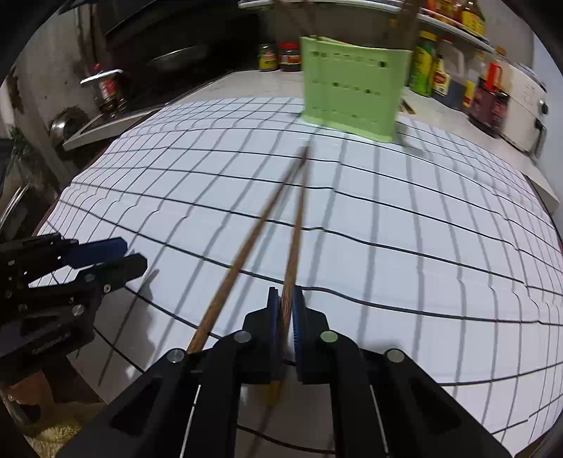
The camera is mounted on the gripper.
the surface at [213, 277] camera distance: 5.6 in
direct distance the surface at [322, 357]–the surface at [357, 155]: 8.6 in
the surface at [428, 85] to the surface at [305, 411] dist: 32.1 in
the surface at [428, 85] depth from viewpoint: 17.3 in
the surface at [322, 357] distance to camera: 2.7 in
